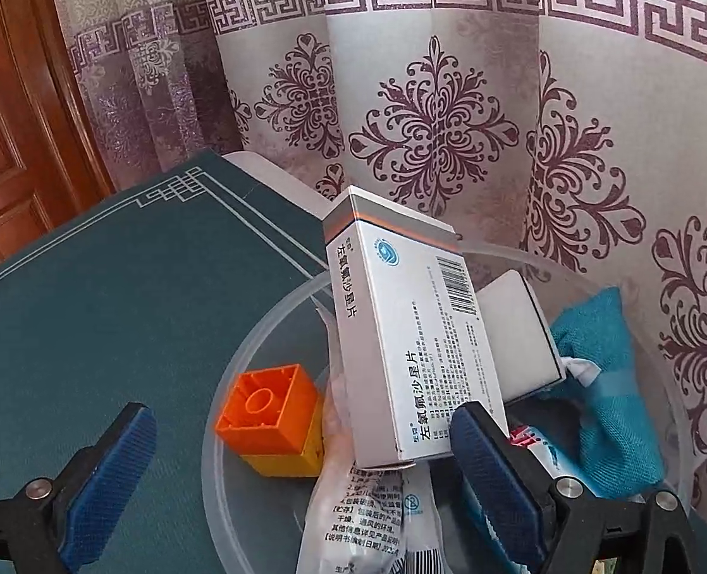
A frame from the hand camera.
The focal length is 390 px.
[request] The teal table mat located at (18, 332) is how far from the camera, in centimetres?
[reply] Looks like 23.5 centimetres.
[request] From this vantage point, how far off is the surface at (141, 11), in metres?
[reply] Looks like 0.313 metres.
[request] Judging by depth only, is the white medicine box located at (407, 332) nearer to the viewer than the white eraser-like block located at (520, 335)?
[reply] yep
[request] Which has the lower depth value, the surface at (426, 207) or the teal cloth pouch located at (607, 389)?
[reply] That would be the teal cloth pouch located at (607, 389).
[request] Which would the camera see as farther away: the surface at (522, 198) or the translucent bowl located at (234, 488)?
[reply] The surface at (522, 198) is deeper.
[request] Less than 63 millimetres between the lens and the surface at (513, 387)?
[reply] nope
